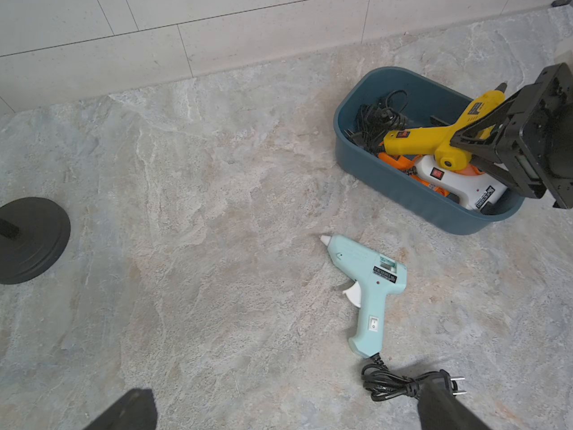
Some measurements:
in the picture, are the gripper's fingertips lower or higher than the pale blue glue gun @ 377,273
Lower.
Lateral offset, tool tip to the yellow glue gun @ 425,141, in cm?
Right 17.0 centimeters.
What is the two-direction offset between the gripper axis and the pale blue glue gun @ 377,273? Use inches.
Right 4.0 inches, down 4.4 inches.
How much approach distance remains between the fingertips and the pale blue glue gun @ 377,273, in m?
0.223 meters.
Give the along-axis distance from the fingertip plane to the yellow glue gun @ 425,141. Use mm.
318 millimeters.
